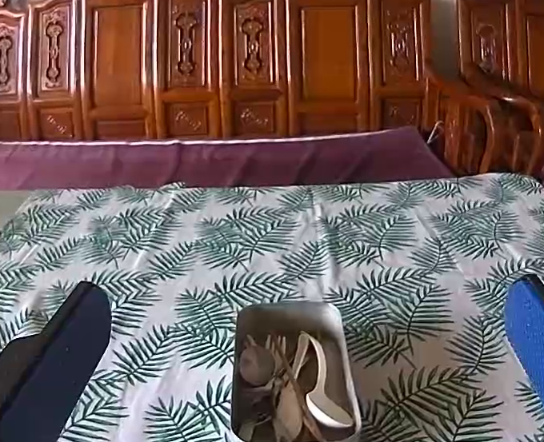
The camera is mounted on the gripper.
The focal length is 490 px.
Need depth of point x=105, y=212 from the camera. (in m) 0.908 m
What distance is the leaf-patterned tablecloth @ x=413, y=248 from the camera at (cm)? 77.7 cm
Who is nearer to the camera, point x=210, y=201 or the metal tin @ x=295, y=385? The metal tin @ x=295, y=385
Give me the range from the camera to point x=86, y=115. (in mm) 1580 mm
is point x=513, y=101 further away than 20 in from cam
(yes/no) Yes
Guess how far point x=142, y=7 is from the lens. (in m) 1.482 m
